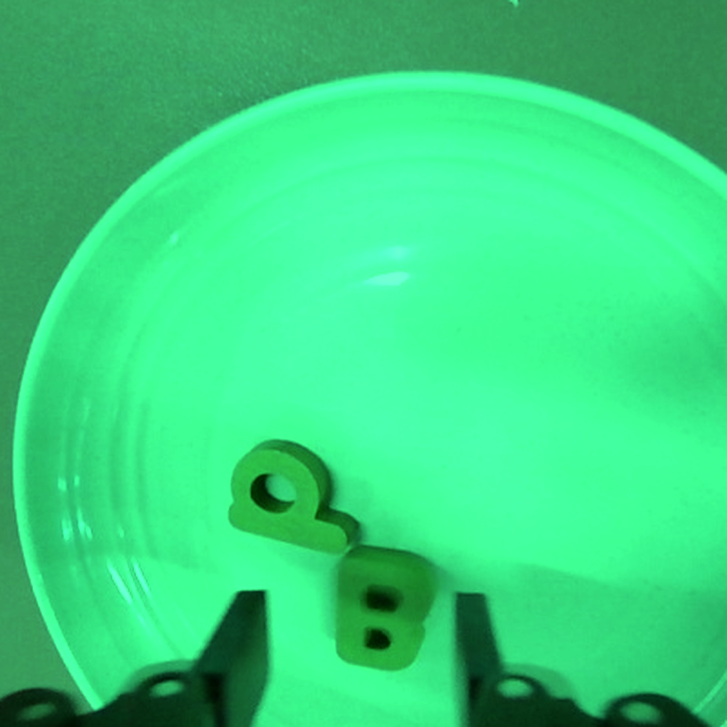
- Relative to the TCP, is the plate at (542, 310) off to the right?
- Yep
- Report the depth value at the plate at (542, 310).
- About 6.3 in
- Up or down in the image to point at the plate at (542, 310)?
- Up
